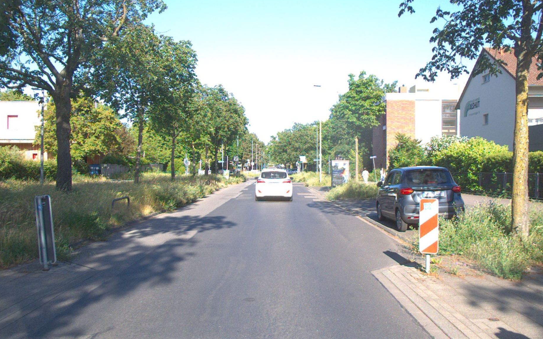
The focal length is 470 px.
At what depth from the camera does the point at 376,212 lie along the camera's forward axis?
16.9 meters

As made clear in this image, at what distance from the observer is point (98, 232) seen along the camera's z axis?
421 inches

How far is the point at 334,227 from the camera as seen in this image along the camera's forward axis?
1274 cm

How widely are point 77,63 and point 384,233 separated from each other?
1141 cm

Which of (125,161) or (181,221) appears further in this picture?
(125,161)

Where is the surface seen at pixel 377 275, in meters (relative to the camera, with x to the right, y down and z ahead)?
(1.55, 1.48, 6.92)

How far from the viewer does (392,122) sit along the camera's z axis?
5802 cm

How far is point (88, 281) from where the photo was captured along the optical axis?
22.2ft

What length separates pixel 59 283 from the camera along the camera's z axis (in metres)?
6.54

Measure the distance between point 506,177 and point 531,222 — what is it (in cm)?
1321

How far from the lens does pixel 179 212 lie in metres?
17.8

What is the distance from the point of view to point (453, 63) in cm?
1203

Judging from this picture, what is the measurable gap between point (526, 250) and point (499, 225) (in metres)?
1.59

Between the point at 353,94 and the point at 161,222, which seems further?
the point at 353,94

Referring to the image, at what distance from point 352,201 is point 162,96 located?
33.6 feet

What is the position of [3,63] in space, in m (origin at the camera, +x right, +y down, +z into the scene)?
(-5.88, -2.22, 10.48)

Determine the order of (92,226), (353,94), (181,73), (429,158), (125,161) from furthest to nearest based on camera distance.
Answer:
(125,161) → (429,158) → (353,94) → (181,73) → (92,226)

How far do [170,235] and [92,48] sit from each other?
22.3ft

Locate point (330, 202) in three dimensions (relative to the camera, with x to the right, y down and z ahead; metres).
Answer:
(2.88, 1.53, 23.09)

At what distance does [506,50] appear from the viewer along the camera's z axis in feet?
34.5

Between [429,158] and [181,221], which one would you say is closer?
[181,221]

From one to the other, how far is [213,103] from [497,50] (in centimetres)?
4130

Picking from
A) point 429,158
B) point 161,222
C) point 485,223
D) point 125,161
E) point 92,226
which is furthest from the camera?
point 125,161
